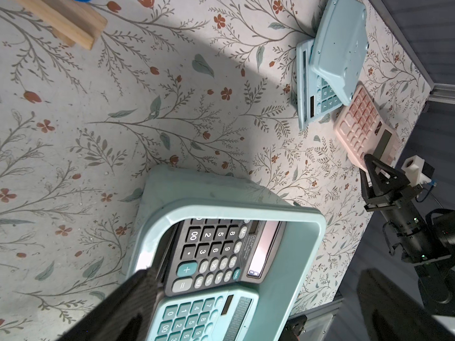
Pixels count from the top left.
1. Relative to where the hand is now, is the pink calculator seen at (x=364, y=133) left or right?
right
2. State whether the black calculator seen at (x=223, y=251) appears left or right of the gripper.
left
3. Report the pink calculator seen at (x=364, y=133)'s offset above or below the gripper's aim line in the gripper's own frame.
7.5 cm down
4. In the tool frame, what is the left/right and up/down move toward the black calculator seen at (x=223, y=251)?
3.7 cm to the left, 12.9 cm down
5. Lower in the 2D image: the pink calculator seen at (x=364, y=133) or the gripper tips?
the gripper tips
